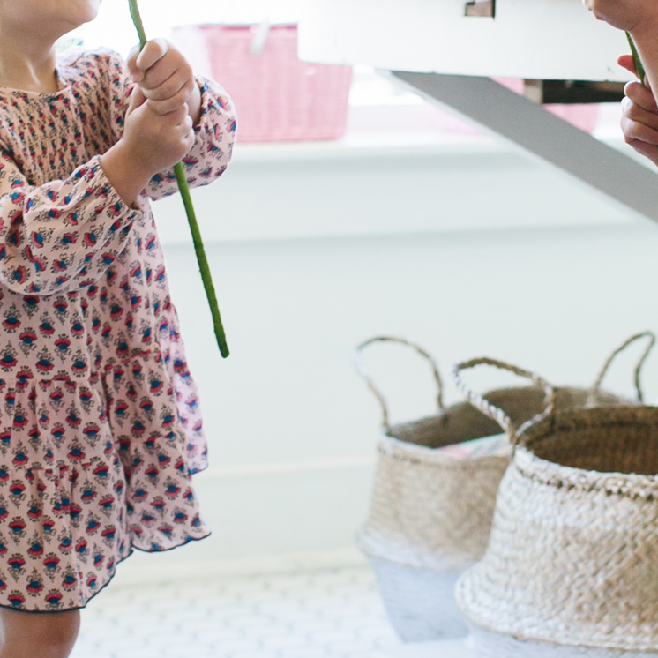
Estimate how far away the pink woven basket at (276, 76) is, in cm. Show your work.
Opposite edges: (210, 75), (352, 75)
True size ≈ 20.4 cm
Apparent size = 352 - 210 = 142 px
Focal length ≈ 1990 px
Distance from the camera = focal length · true size / apparent size = 1990 · 20.4 / 142 = 285.9 cm
